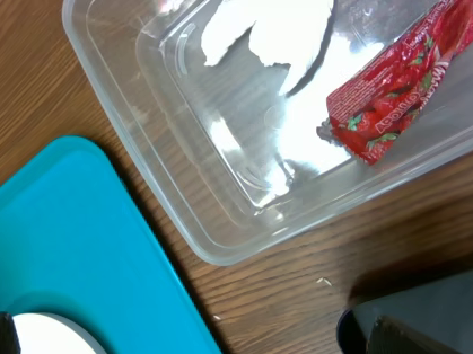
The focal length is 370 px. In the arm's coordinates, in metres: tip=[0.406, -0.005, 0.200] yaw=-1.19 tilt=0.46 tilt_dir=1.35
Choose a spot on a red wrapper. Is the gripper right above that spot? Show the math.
Red wrapper: pixel (376, 104)
Spot straight below the gripper: (270, 230)
Error right in the image ≈ 0.051 m
Error up in the image ≈ 0.069 m
Image right, in the arm's axes = (cos(yaw), sin(yaw)) = (cos(-1.19), sin(-1.19)) = (0.372, -0.928)
Image up, in the arm's axes = (-sin(yaw), cos(yaw)) = (0.928, 0.372)
Move = error right · image right + error up · image up = 0.051 · (0.372, -0.928) + 0.069 · (0.928, 0.372) = (0.083, -0.022) m
Goal = tip + move = (0.406, -0.005) + (0.083, -0.022) = (0.489, -0.027) m
Distance to move = √(0.083² + (-0.022)²) = 0.086 m
Lined up (within 0.02 m)? 0.086 ≥ 0.02, so no
